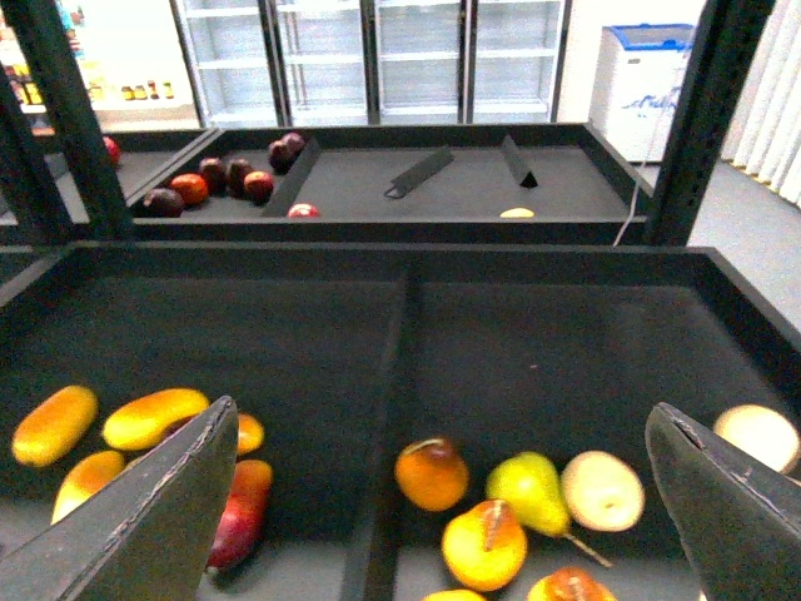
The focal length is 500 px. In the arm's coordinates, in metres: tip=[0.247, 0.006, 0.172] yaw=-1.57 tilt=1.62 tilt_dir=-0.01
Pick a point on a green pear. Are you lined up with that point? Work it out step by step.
Green pear: pixel (533, 492)
Where the gripper would land if it went straight down: below the image
Error right in the image ≈ 0.116 m
Error up in the image ≈ 0.281 m
Image right, in the arm's axes = (cos(yaw), sin(yaw)) = (cos(-1.57), sin(-1.57)) = (0.001, -1.000)
Image up, in the arm's axes = (-sin(yaw), cos(yaw)) = (1.000, 0.001)
Move = error right × image right + error up × image up = 0.116 × (0.001, -1.000) + 0.281 × (1.000, 0.001) = (0.281, -0.116) m
New position = tip + move = (0.247, 0.006) + (0.281, -0.116) = (0.528, -0.110) m
Distance to move = √(0.281² + (-0.116)²) = 0.304 m
Lined up (within 0.02 m)? 0.304 ≥ 0.02, so no
